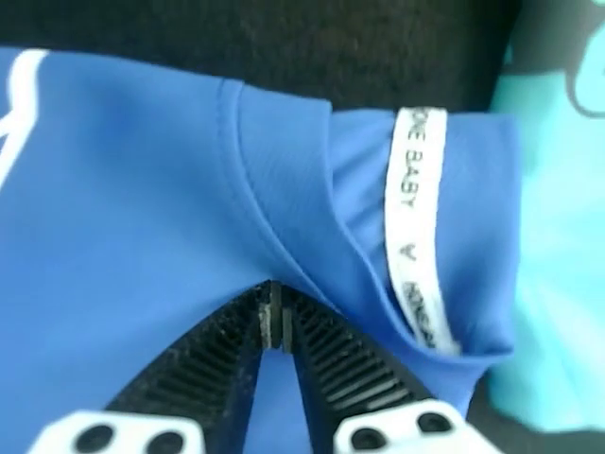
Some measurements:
Seen from the camera, the teal shirt at (x=558, y=237) lies at a depth of 11.2 centimeters.
The image puts the spot at (x=132, y=85) at a depth of 11.2 centimeters.
The straight-line distance between the spot at (x=492, y=349) and the teal shirt at (x=558, y=237) is 3.4 centimeters.
From the spot at (x=121, y=31) to the spot at (x=557, y=395) it is 15.3 centimeters.
Relative to the camera, the spot at (x=121, y=31) sits at a depth of 11.5 centimeters.
